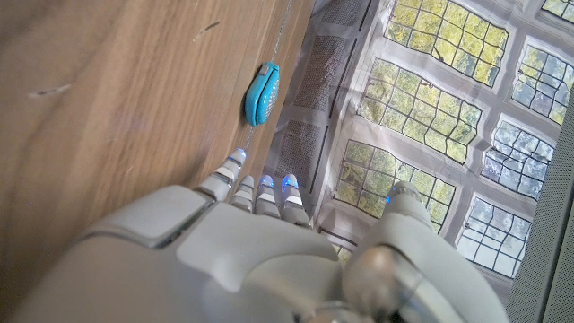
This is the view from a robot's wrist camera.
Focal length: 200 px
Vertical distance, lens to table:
91 mm
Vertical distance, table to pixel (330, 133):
157 mm
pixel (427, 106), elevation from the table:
388 mm
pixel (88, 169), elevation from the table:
0 mm
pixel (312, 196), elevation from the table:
163 mm
